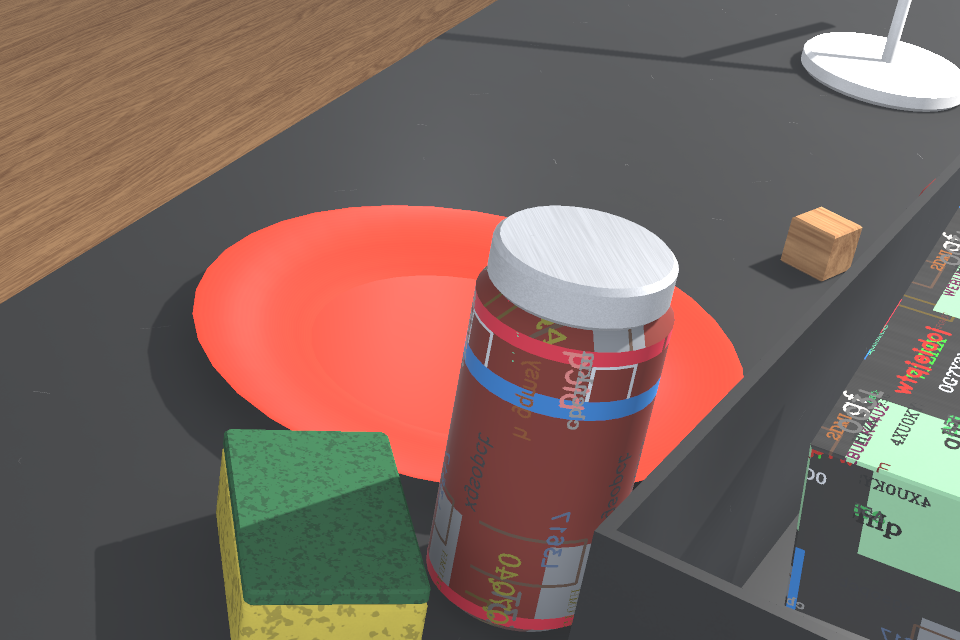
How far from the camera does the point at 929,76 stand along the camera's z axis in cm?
112.9

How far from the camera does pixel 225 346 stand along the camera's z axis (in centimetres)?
67.7

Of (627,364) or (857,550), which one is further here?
(627,364)

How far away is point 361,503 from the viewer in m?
0.559

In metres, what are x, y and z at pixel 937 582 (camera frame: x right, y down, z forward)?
(0.126, 0.072, 0.460)

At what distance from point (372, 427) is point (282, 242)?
0.487ft

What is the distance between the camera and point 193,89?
2.578 meters

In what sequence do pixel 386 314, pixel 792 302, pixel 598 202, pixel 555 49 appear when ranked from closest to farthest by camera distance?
1. pixel 386 314
2. pixel 792 302
3. pixel 598 202
4. pixel 555 49

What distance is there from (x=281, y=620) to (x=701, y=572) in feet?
0.522

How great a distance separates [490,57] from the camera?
1064 millimetres

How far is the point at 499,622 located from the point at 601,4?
718mm

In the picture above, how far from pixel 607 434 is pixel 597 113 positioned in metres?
0.506

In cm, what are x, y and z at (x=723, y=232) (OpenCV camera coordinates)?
(12.9, -4.7, 88.7)

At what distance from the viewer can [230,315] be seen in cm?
70.1

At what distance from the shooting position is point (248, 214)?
815 mm

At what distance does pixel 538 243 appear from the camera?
52.5 centimetres

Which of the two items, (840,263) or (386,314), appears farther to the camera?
(840,263)
